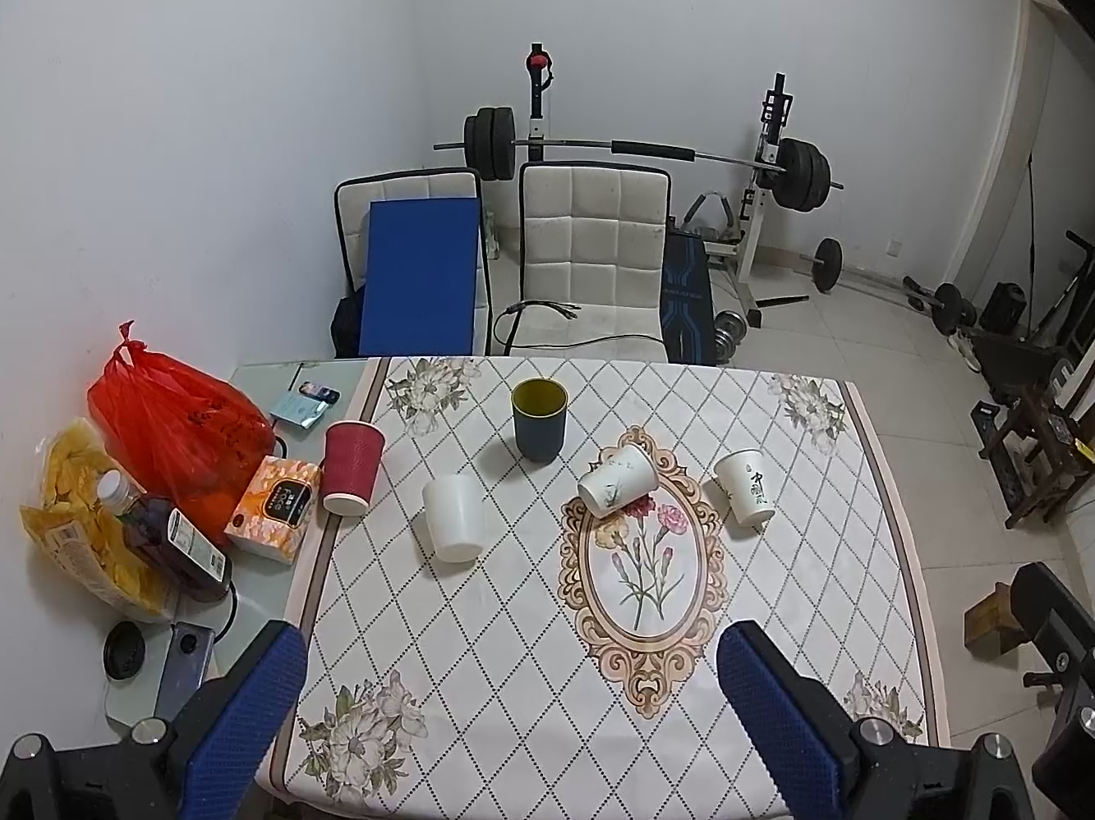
To be horizontally centred in the photo, the red paper cup at (351, 457) would need to move right.
Left/right direction to push the dark green cylindrical mug to the red paper cup at (351, 457): left.
